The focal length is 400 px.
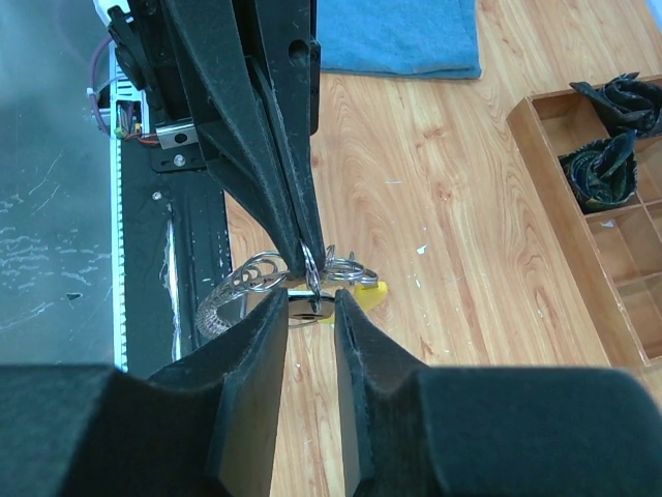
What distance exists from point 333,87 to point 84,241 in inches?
14.45

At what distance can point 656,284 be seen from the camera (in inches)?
19.01

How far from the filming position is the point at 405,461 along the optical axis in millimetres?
43

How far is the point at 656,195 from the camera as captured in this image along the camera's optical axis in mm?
536

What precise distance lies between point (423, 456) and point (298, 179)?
0.402 feet

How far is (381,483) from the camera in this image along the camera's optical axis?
6.0 centimetres

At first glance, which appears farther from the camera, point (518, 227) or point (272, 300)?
point (518, 227)

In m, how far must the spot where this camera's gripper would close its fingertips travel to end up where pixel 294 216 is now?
0.032

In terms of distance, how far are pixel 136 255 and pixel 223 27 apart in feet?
1.243

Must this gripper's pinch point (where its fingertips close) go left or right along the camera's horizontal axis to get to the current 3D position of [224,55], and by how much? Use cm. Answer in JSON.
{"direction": "left", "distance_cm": 2.8}

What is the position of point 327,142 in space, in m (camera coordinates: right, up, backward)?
(-0.001, 0.134, -0.522)

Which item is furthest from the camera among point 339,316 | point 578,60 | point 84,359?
point 578,60

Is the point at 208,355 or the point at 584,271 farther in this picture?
the point at 584,271

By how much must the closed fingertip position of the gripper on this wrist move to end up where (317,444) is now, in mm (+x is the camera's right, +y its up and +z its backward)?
(-5, -186, -264)

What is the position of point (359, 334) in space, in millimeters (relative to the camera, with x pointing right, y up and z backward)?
(8, -22, -98)

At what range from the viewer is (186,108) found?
0.611 ft

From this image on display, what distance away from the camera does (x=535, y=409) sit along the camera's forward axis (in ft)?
0.103

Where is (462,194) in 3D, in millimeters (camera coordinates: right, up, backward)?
(174, 66, -517)

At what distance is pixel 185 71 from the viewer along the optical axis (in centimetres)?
15.2

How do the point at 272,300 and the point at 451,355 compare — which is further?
the point at 451,355

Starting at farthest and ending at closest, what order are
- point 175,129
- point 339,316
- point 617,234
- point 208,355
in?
point 617,234 > point 175,129 > point 339,316 > point 208,355

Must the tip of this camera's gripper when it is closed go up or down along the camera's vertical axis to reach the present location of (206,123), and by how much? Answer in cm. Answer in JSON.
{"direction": "up", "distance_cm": 7.2}

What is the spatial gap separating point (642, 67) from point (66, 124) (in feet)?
2.712

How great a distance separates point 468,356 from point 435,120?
311 mm

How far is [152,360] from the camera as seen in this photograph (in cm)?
42.2

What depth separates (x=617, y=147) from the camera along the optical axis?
0.468 metres

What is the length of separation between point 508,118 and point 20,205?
62.7 cm
